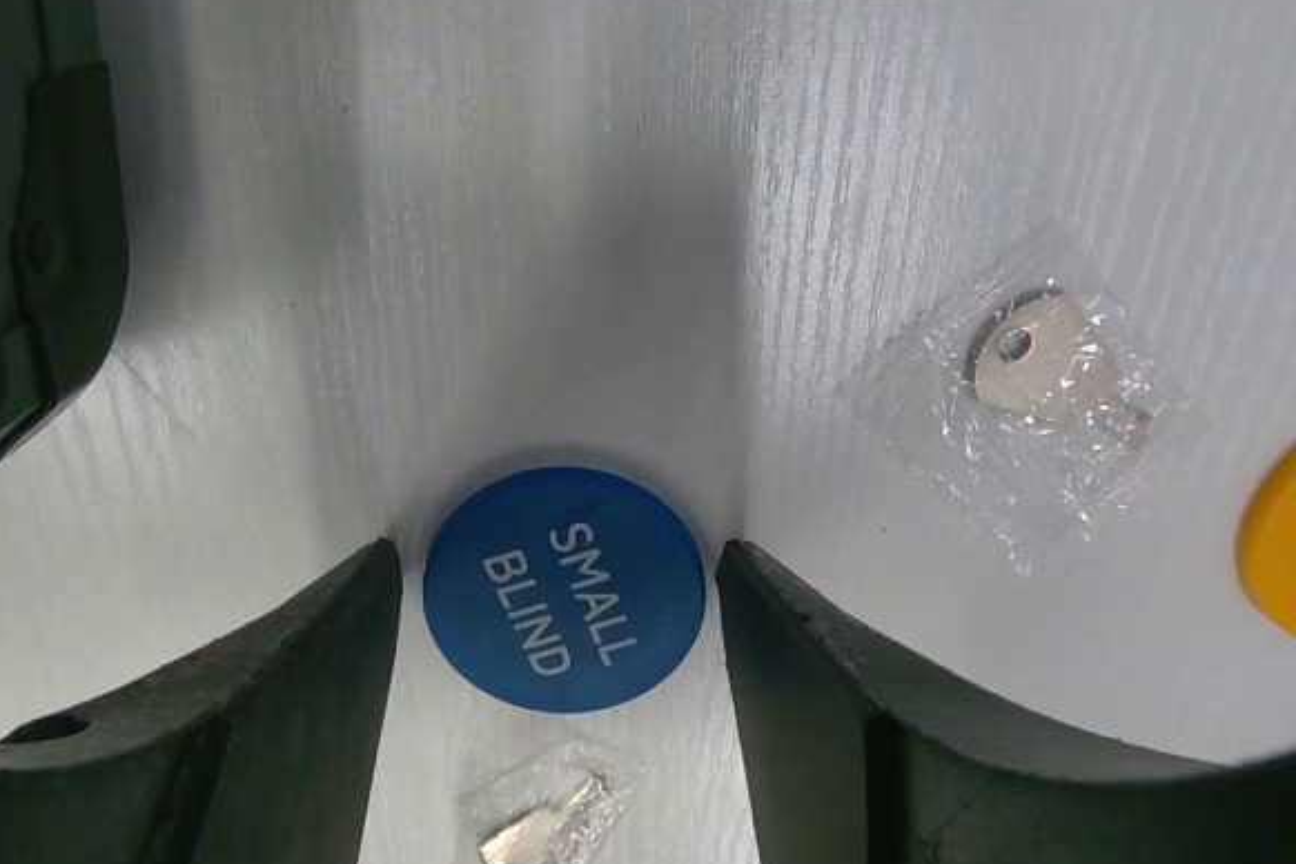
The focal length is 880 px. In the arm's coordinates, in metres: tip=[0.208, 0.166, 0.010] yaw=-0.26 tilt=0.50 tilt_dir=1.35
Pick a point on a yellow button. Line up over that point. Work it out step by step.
Yellow button: at (1274, 546)
Spot straight below the gripper: (561, 559)
Offset right in the image ≈ 0.120 m
Offset up in the image ≈ 0.004 m
Image right, in the arm's axes = (cos(yaw), sin(yaw)) = (cos(-0.26), sin(-0.26)) = (0.966, -0.257)
Image up, in the arm's axes = (-sin(yaw), cos(yaw)) = (0.257, 0.966)
Move = offset right × image right + offset up × image up = 0.120 × (0.966, -0.257) + 0.004 × (0.257, 0.966) = (0.117, -0.027) m
Goal = tip + move = (0.208, 0.166) + (0.117, -0.027) = (0.325, 0.139) m
Length of the move = √(0.117² + (-0.027)²) = 0.120 m
Lined up already (within 0.02 m)? 0.120 ≥ 0.02, so no
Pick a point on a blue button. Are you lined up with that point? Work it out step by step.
Blue button: at (564, 600)
Spot straight below the gripper: (561, 559)
Offset right in the image ≈ 0.000 m
Offset up in the image ≈ -0.005 m
Image right, in the arm's axes = (cos(yaw), sin(yaw)) = (cos(-0.26), sin(-0.26)) = (0.966, -0.257)
Image up, in the arm's axes = (-sin(yaw), cos(yaw)) = (0.257, 0.966)
Move = offset right × image right + offset up × image up = 0.000 × (0.966, -0.257) + (-0.005) × (0.257, 0.966) = (-0.001, -0.005) m
Goal = tip + move = (0.208, 0.166) + (-0.001, -0.005) = (0.207, 0.161) m
Length of the move = √((-0.001)² + (-0.005)²) = 0.005 m
Lined up (within 0.02 m)? 0.005 < 0.02, so yes
